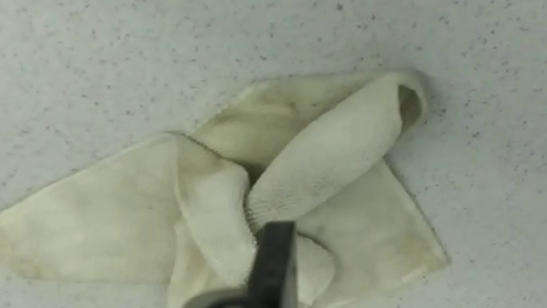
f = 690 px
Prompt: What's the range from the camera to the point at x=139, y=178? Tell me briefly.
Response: 0.350 m, roughly.

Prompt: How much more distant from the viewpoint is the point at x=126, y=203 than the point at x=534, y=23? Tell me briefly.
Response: That's about 0.053 m.

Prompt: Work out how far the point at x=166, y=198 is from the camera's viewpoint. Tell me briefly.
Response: The depth is 0.357 m.

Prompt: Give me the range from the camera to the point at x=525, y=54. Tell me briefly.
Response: It's 0.317 m away.

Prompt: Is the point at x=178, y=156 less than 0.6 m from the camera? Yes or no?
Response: yes

